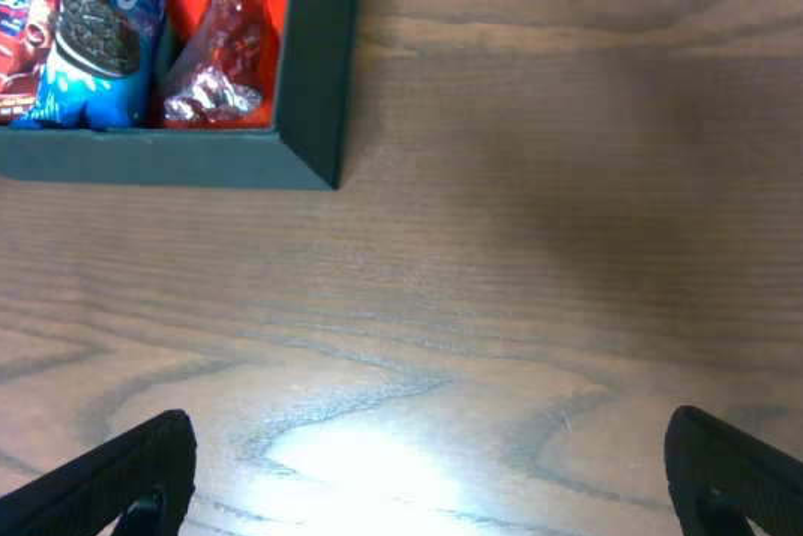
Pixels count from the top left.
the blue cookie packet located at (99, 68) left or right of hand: Left.
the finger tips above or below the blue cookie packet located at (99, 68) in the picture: Below.
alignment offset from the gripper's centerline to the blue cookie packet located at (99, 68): Left by 147 mm, up by 63 mm.
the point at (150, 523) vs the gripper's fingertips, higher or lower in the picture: Lower.
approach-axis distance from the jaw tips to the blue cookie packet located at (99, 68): 162 mm.
